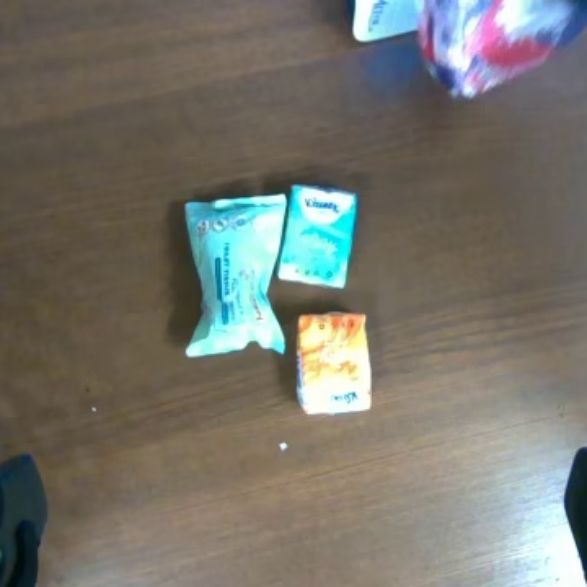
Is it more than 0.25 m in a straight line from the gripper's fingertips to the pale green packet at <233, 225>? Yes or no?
yes
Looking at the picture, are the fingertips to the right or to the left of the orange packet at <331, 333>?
left
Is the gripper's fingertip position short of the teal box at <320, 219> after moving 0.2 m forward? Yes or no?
yes
